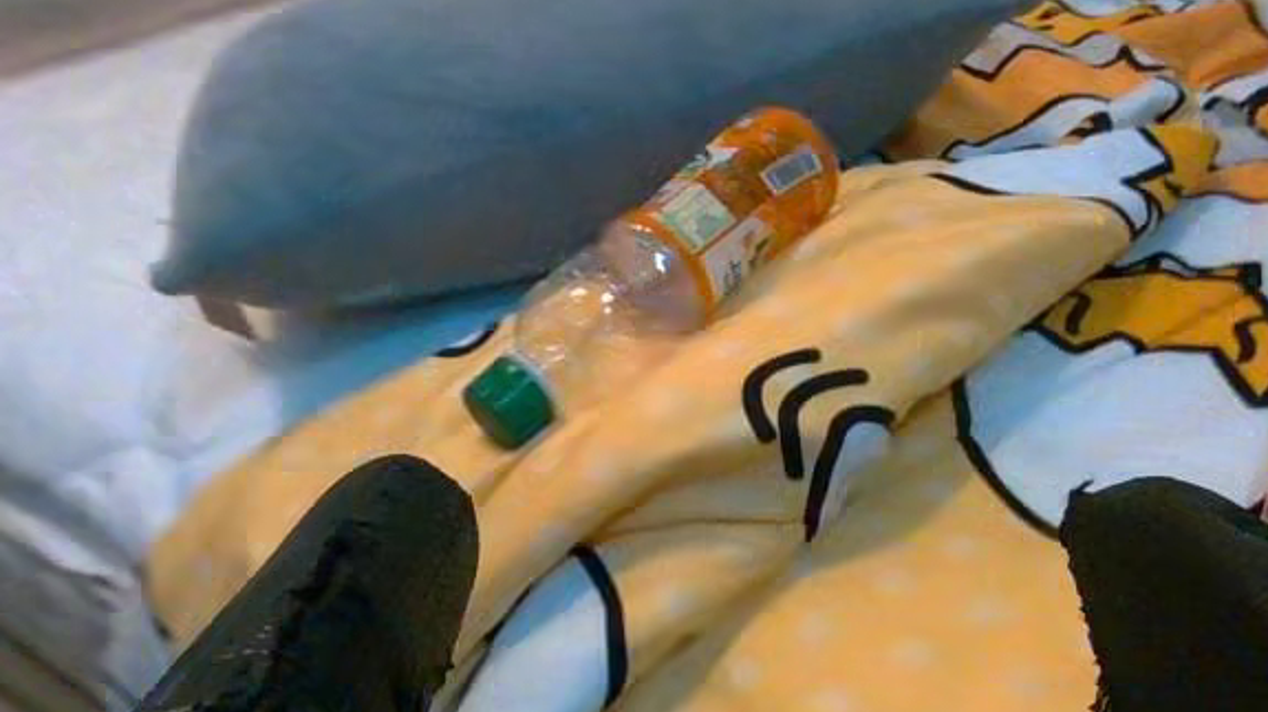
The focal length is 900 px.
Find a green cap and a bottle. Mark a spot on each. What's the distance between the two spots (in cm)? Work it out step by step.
Green cap: at (512, 404), depth ~ 32.7 cm
Bottle: at (649, 283), depth ~ 36.0 cm
Gap in the image plane ~ 6.8 cm
Depth gap = 36.0 - 32.7 = 3.3 cm
Straight-line distance = sqrt(gap in the image plane**2 + depth gap**2) = sqrt(6.8**2 + 3.3**2) = 7.6 cm
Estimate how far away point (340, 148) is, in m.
0.410
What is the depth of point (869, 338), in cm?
30.7
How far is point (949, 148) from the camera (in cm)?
51.6
